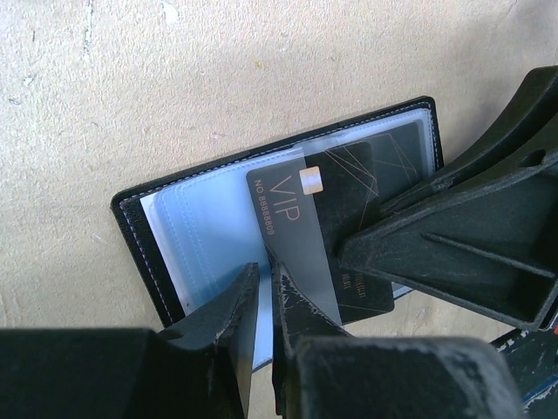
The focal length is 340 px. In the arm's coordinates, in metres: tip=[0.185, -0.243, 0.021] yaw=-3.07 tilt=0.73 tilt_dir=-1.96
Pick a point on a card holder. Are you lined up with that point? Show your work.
Card holder: pixel (196, 214)
Spot straight below the gripper: (257, 262)
Offset right in the image: about -0.027 m
Offset up in the image: about 0.026 m
Image right, in the arm's axes = (cos(yaw), sin(yaw)) = (cos(-3.07), sin(-3.07)) = (-0.997, -0.072)
Image up, in the arm's axes = (-sin(yaw), cos(yaw)) = (0.072, -0.997)
Move = offset right * image right + offset up * image up = -0.027 * (-0.997, -0.072) + 0.026 * (0.072, -0.997) = (0.029, -0.024) m
Target = tip + move = (0.185, -0.243) + (0.029, -0.024) = (0.214, -0.267) m
Distance to move = sqrt(0.029^2 + (-0.024)^2) = 0.038 m
Lined up (within 0.02 m)? 0.038 >= 0.02, so no
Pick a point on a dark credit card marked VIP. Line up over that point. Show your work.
Dark credit card marked VIP: pixel (292, 210)
Spot straight below the gripper: (257, 262)
Offset right in the image: about 0.013 m
Offset up in the image: about 0.025 m
Image right, in the arm's axes = (cos(yaw), sin(yaw)) = (cos(-3.07), sin(-3.07)) = (-0.997, -0.072)
Image up, in the arm's axes = (-sin(yaw), cos(yaw)) = (0.072, -0.997)
Move = offset right * image right + offset up * image up = 0.013 * (-0.997, -0.072) + 0.025 * (0.072, -0.997) = (-0.011, -0.026) m
Target = tip + move = (0.185, -0.243) + (-0.011, -0.026) = (0.174, -0.269) m
Distance to move = sqrt((-0.011)^2 + (-0.026)^2) = 0.028 m
Lined up before moving (within 0.02 m)? 0.028 >= 0.02, so no
